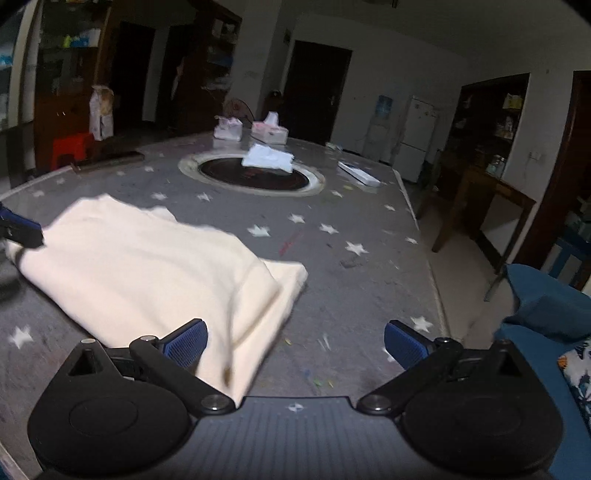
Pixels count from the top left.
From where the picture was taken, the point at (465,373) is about 7 centimetres away.
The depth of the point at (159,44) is 338 centimetres.
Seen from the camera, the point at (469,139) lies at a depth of 333 centimetres.
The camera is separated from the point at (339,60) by 393 centimetres.
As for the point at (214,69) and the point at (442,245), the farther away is the point at (214,69).
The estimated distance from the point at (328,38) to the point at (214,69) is 216 centimetres.
